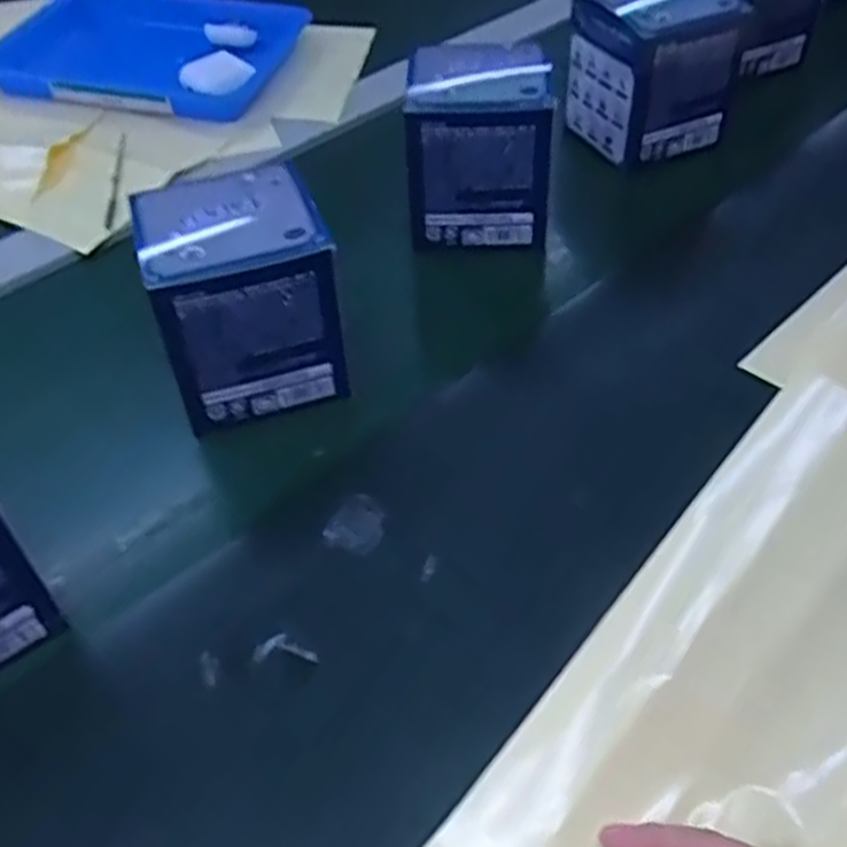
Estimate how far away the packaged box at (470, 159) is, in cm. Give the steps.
Edge pixels: (479, 43), (479, 247)
Real size ≈ 11.8 cm
Size in the image = 247 − 43 = 204 px
Focal length ≈ 870 px
Depth = focal length × real size / size in the image = 870 × 11.8 / 204 = 50.3 cm
